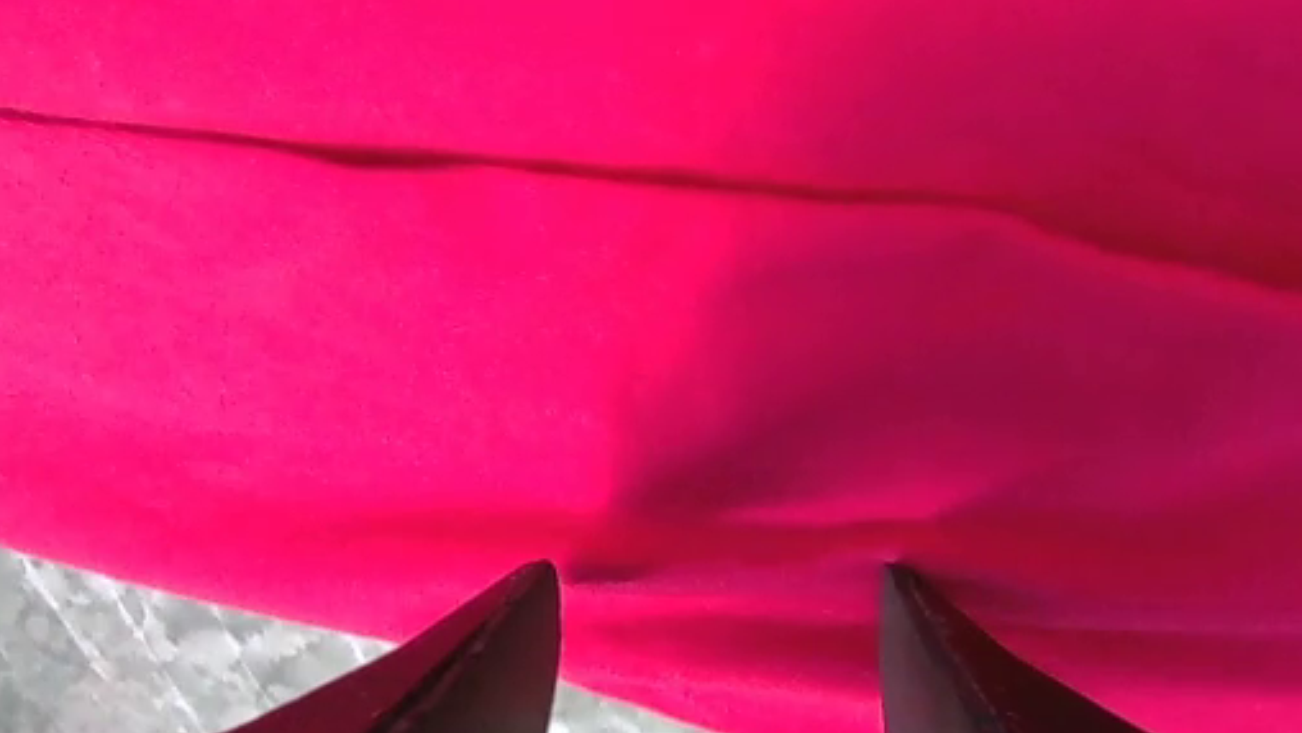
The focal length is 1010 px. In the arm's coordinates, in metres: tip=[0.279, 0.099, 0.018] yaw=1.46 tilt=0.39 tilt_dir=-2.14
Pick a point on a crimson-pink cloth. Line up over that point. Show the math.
Crimson-pink cloth: at (734, 234)
Going straight down, the gripper lands at: (725, 567)
Offset right in the image ≈ 0.002 m
Offset up in the image ≈ 0.056 m
Image right, in the arm's axes = (cos(yaw), sin(yaw)) = (cos(1.46), sin(1.46)) = (0.111, 0.994)
Image up, in the arm's axes = (-sin(yaw), cos(yaw)) = (-0.994, 0.111)
Move = offset right × image right + offset up × image up = 0.002 × (0.111, 0.994) + 0.056 × (-0.994, 0.111) = (-0.055, 0.008) m
Goal = tip + move = (0.279, 0.099) + (-0.055, 0.008) = (0.224, 0.107) m
Distance to move = √((-0.055)² + 0.008²) = 0.056 m
Already lined up (within 0.02 m)? 0.056 ≥ 0.02, so no
